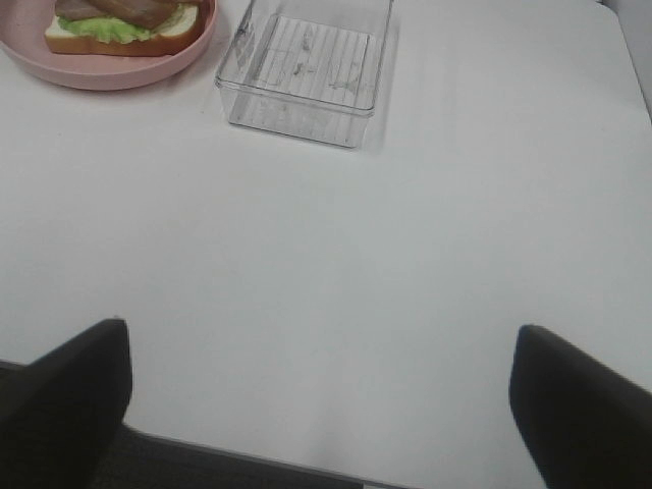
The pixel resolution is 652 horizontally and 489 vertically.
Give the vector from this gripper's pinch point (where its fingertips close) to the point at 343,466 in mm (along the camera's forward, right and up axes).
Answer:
(182, 10, -110)

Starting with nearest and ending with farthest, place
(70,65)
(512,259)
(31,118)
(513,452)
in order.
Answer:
(513,452) < (512,259) < (31,118) < (70,65)

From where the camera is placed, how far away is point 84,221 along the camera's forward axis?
376 millimetres

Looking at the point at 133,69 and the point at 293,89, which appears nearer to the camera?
the point at 133,69

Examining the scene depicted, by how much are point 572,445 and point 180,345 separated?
27.5 cm

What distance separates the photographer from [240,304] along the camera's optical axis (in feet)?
1.155

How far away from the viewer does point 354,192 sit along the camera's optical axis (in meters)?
0.418

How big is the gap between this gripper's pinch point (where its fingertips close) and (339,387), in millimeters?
220

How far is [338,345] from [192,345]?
0.096m

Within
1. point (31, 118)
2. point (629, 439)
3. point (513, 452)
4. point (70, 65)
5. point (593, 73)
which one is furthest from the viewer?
point (593, 73)

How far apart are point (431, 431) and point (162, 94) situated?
1.156 feet

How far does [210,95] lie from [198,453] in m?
0.302

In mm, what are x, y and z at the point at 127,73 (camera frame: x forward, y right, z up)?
(432, -167, 128)

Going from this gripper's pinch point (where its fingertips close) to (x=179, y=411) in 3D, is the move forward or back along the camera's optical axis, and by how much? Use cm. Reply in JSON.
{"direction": "forward", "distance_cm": 18.9}

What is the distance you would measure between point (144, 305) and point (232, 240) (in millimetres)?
76

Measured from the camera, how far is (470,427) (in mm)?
323

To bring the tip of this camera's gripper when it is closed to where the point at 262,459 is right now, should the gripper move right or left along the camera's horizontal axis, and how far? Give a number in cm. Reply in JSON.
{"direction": "left", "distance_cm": 3.8}

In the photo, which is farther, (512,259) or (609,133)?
(609,133)

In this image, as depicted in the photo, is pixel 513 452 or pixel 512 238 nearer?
pixel 513 452

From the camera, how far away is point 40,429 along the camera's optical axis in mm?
83

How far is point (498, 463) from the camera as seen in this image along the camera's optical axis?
313mm

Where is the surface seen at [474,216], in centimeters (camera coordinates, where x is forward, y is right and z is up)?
(41.7, 12.1, 0.8)

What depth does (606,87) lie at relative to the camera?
531mm

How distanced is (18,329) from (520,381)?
31.9cm

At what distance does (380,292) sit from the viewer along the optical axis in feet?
1.211

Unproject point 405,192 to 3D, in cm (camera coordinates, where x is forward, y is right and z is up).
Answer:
(42.4, 6.6, 2.9)

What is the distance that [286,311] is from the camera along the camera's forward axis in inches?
13.90
